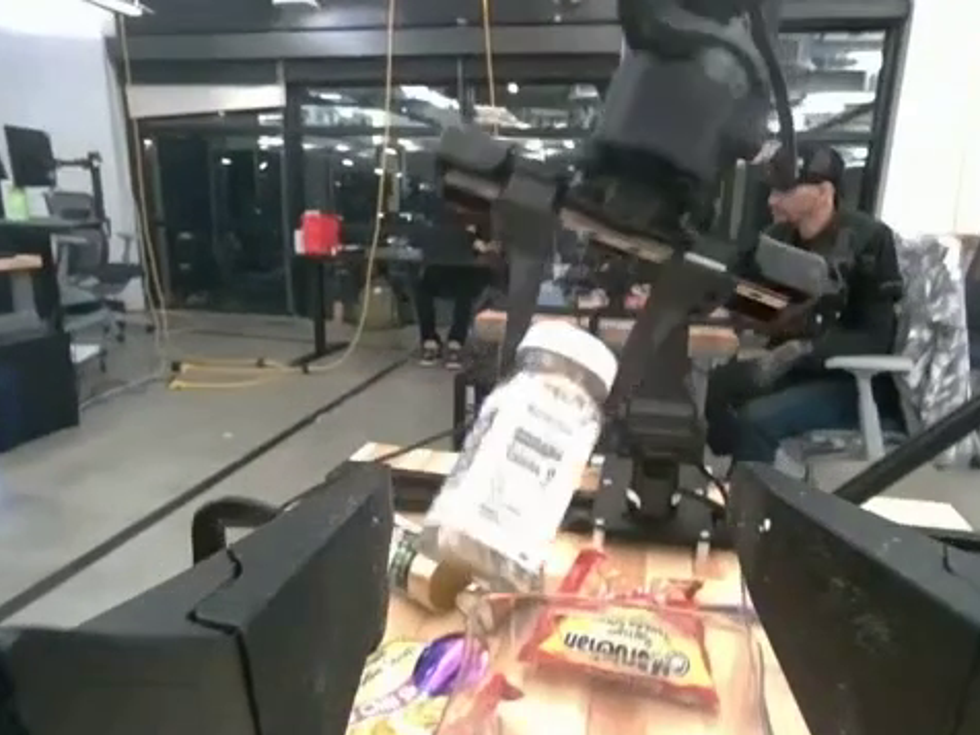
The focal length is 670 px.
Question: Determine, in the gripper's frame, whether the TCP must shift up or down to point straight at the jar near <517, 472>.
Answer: It's down.

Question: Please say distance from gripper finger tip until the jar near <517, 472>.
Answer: The jar near <517, 472> is 16 centimeters away.

